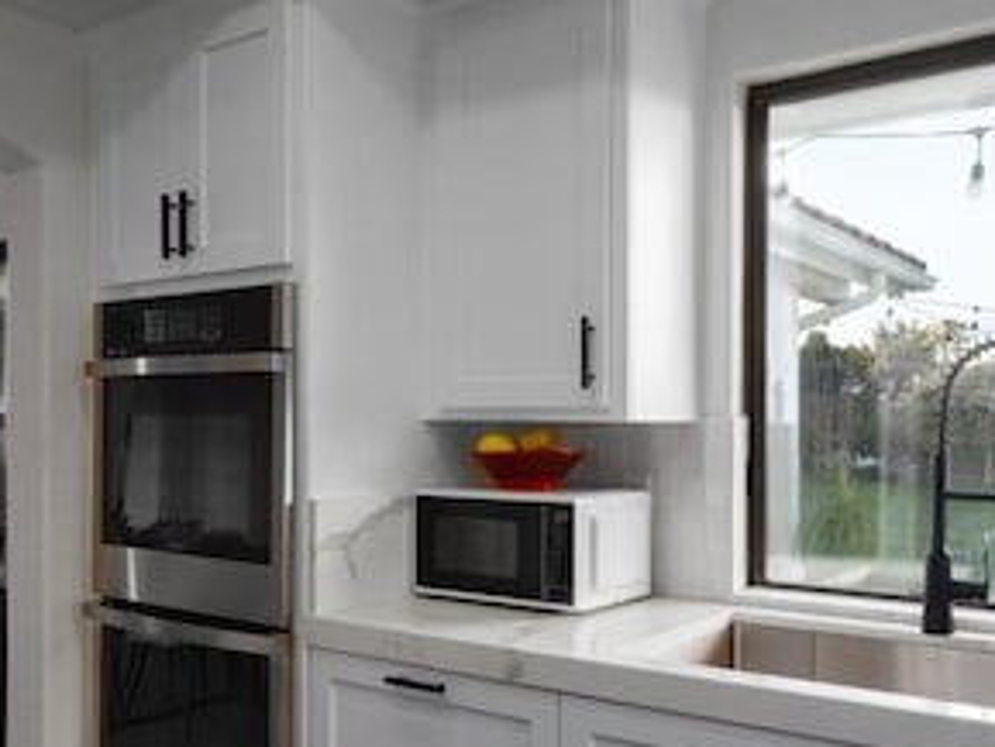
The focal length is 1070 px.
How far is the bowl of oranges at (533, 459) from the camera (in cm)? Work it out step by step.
Opposite edges: (471, 457), (582, 457)
Real size ≈ 25.6 cm
Size in pixels = 582 − 471 = 111 px
Depth = focal length × real size ÷ size in pixels = 1070 × 25.6 ÷ 111 = 246.8 cm
